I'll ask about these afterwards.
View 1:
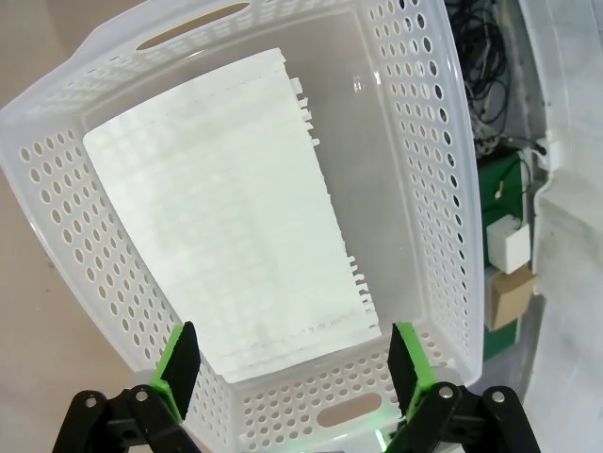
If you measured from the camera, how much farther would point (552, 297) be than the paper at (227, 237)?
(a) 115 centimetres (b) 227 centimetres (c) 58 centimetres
(a)
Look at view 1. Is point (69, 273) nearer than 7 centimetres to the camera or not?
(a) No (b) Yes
(a)
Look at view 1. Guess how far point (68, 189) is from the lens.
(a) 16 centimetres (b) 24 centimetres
(a)
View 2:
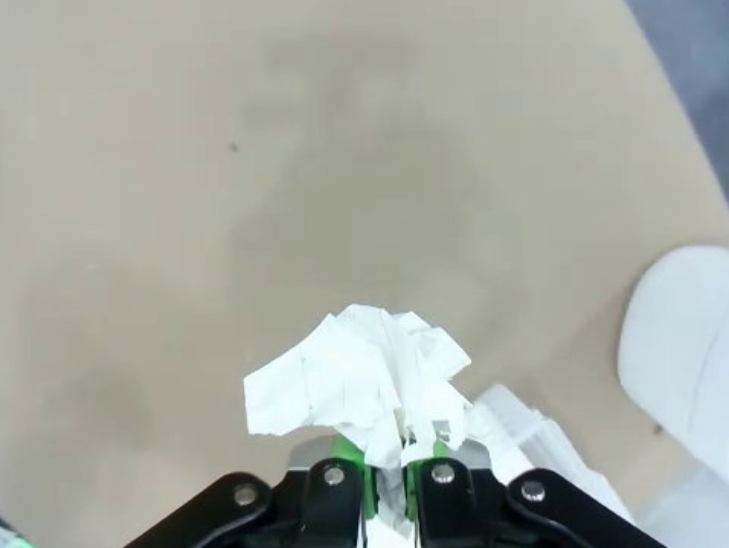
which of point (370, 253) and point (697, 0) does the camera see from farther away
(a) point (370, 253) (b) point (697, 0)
(b)
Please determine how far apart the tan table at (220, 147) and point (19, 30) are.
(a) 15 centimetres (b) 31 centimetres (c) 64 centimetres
(a)
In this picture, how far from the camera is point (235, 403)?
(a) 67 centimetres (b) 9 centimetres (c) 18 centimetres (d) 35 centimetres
(d)
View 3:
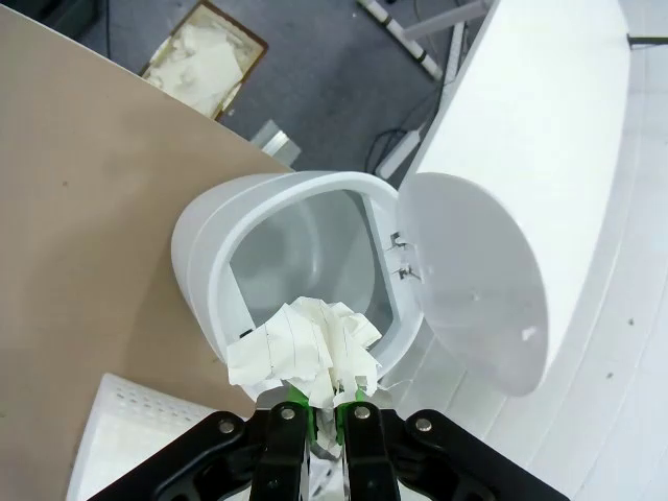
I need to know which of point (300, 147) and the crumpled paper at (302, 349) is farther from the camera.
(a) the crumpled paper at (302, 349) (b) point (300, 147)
(b)
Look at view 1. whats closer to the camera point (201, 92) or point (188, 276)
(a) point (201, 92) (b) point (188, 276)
(a)
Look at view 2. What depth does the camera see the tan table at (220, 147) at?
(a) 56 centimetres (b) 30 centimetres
(b)
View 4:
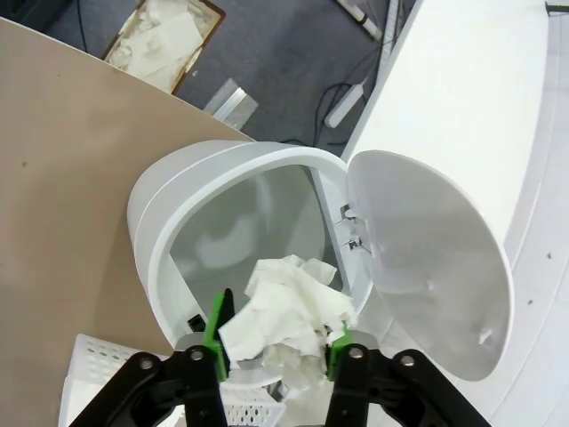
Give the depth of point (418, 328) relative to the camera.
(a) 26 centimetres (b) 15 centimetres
(b)
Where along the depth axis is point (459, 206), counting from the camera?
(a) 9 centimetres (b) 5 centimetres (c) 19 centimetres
(a)
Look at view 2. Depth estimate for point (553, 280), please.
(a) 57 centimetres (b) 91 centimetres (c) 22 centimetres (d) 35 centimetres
(d)
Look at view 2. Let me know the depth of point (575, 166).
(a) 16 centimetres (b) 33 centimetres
(b)
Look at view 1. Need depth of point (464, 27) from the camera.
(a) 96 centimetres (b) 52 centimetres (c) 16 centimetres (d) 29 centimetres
(a)
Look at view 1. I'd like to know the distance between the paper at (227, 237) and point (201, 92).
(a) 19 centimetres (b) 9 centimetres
(b)
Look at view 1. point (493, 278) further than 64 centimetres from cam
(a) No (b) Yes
(b)
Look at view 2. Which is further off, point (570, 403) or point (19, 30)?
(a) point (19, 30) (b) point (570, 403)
(b)
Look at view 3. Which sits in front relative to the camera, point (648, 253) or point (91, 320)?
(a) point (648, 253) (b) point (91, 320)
(b)
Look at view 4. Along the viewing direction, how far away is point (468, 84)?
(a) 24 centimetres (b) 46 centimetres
(b)
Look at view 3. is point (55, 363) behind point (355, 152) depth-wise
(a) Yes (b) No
(b)
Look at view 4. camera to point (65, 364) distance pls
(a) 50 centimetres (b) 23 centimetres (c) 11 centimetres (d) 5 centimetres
(b)
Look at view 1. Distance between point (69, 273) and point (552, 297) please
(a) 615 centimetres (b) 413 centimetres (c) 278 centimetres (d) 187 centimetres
(d)
